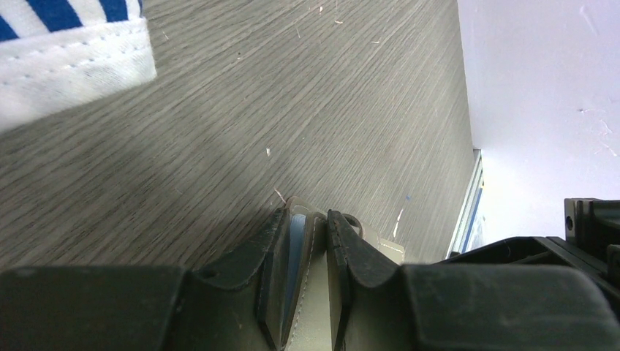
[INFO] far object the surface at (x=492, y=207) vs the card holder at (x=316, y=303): surface at (x=492, y=207)
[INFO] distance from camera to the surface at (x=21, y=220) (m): 0.078
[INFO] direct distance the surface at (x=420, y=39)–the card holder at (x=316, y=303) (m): 0.255
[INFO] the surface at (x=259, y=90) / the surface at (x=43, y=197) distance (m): 0.086
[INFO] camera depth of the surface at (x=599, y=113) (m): 0.416
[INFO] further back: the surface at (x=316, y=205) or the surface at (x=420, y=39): surface at (x=420, y=39)
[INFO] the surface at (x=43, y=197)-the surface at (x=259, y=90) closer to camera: surface at (x=43, y=197)
